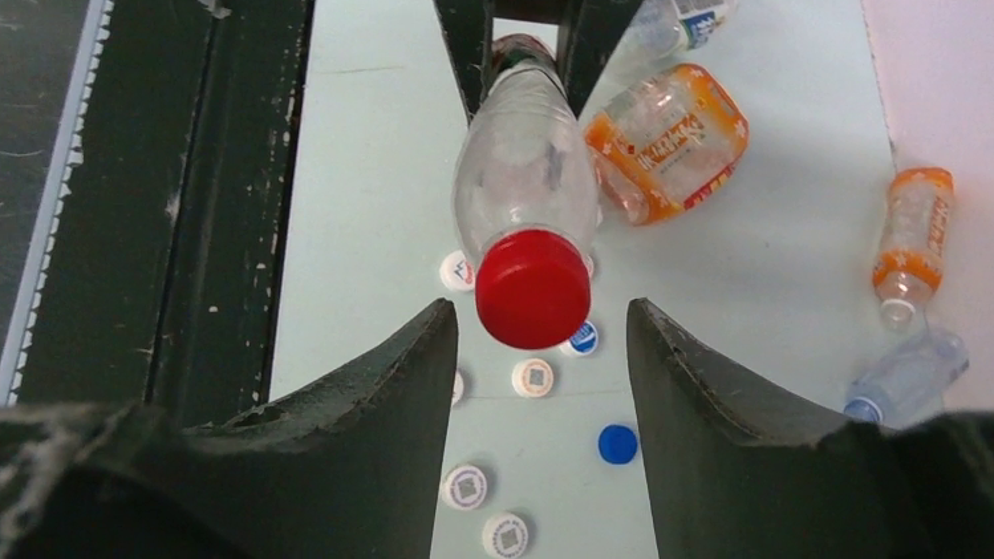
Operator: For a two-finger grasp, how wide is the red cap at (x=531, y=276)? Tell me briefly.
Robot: Around 3.0 cm, I'd say.
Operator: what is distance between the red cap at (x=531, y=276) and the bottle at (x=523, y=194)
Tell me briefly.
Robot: Somewhere around 3.1 cm.
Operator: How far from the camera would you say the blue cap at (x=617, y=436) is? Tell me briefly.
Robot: Roughly 45.0 cm from the viewpoint.
